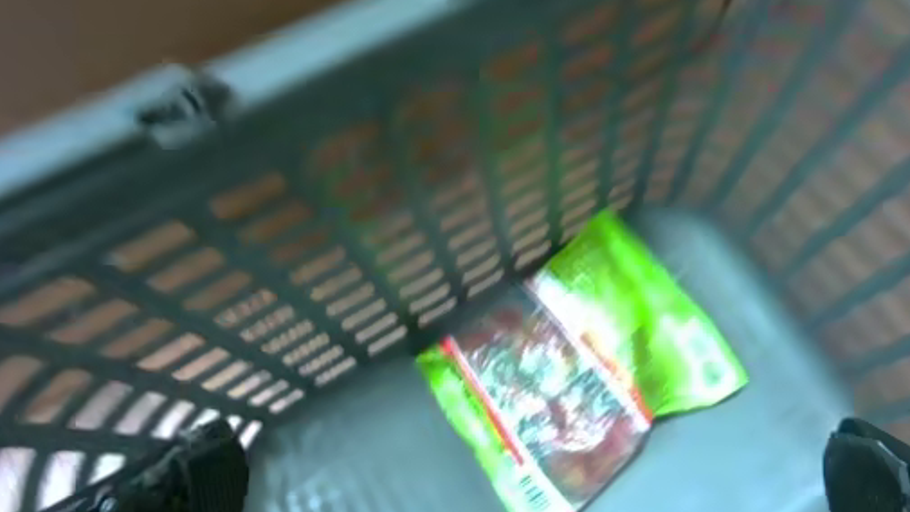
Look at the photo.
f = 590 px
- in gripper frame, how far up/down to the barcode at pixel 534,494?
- down 20.3 cm
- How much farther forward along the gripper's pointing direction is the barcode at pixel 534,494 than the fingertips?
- 16.6 cm
